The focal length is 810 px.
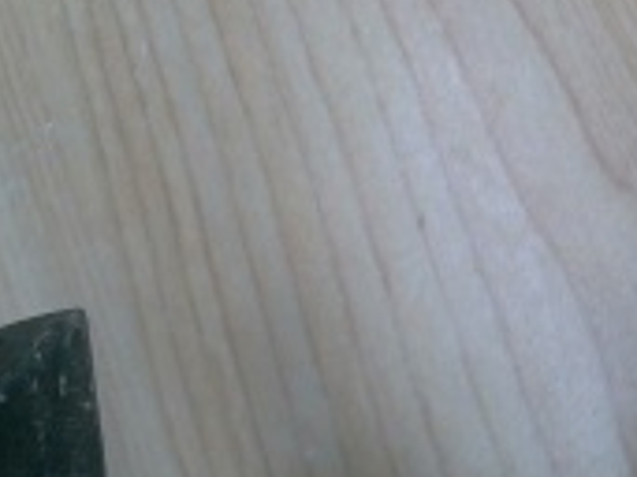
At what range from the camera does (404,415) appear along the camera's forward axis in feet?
0.40

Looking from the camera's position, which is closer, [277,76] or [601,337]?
[601,337]

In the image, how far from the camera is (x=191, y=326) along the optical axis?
0.13 metres

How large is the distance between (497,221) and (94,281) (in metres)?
0.07

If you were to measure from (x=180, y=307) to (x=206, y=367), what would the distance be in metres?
0.01

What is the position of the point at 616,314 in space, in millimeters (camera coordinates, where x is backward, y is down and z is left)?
(-124, 12, -47)

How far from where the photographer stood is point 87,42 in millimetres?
150

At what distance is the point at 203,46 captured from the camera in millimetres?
148

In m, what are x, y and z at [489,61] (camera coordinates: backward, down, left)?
(-0.141, -0.031, -0.030)

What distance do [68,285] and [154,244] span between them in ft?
0.05

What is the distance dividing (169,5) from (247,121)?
0.03 metres

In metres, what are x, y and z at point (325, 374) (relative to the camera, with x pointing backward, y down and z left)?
(-0.126, 0.021, -0.001)

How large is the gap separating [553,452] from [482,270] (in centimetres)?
3.1

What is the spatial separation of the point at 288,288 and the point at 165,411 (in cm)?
2.7

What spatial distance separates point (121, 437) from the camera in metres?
0.13

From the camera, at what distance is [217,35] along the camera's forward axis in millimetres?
148

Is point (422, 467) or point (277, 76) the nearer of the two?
point (422, 467)

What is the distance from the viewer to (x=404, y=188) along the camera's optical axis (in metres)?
0.14

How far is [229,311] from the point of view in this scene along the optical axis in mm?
131

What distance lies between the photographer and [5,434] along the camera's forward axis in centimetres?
7.7
